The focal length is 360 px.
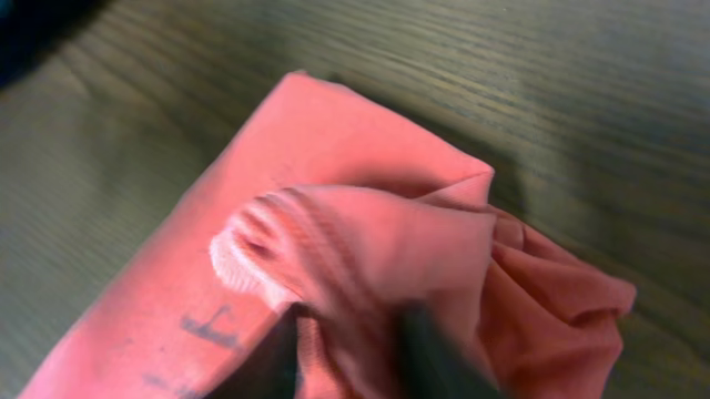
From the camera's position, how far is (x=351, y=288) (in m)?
0.095

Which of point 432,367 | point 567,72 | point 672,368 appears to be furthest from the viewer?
point 567,72

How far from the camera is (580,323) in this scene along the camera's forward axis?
0.413ft

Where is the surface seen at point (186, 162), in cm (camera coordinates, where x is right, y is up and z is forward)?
(-9.4, 2.0, 20.5)

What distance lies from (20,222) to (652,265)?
0.332 meters

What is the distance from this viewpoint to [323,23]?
0.216 metres

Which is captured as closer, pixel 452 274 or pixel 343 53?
pixel 452 274

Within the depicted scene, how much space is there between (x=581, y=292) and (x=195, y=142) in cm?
20.3

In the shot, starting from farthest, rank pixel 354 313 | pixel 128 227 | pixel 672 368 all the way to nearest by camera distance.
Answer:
1. pixel 128 227
2. pixel 672 368
3. pixel 354 313

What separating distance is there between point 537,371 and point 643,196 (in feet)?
0.302

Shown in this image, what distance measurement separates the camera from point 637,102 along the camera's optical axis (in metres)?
0.166

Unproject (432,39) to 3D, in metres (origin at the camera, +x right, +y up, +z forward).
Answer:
(0.044, 0.088, 0.198)

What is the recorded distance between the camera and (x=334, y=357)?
9.2 centimetres

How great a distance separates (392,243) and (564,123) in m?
0.123

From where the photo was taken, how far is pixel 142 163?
8.32 inches

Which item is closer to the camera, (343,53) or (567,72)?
(567,72)

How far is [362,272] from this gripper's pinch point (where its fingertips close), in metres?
0.015

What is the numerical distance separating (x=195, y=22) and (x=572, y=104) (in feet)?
0.759

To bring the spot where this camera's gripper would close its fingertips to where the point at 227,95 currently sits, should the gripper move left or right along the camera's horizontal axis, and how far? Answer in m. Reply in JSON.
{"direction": "left", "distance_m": 0.073}

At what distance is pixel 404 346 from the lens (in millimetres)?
85

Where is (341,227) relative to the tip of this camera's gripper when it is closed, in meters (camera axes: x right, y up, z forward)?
(-0.003, 0.027, 0.005)

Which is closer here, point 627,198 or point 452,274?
point 452,274

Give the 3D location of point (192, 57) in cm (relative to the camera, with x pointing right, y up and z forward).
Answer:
(-10.2, 9.0, 22.9)

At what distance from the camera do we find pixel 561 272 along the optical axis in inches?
5.35

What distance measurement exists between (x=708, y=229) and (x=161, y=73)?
0.295 metres

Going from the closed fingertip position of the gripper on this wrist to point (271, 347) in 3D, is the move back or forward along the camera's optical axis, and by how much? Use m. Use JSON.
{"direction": "back", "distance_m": 0.026}

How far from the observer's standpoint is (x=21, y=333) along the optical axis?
0.193 metres
